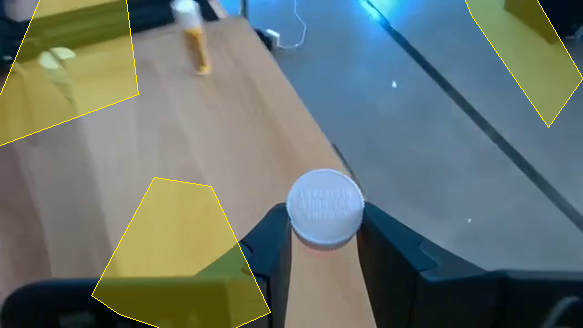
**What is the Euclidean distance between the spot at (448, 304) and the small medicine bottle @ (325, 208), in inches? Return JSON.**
{"result_in": 2.0}

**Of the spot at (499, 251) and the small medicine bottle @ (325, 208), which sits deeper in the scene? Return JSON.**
{"result": "spot at (499, 251)"}

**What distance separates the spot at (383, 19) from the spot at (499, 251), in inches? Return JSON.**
{"result_in": 60.2}

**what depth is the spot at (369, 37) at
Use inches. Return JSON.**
{"result_in": 71.7}

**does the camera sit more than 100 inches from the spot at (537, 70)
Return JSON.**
{"result": false}

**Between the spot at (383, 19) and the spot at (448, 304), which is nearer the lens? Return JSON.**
{"result": "spot at (448, 304)"}

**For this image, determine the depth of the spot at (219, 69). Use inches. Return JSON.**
{"result_in": 12.0}

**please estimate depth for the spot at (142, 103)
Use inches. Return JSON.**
{"result_in": 10.8}

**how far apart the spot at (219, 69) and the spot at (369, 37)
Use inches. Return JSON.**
{"result_in": 68.9}

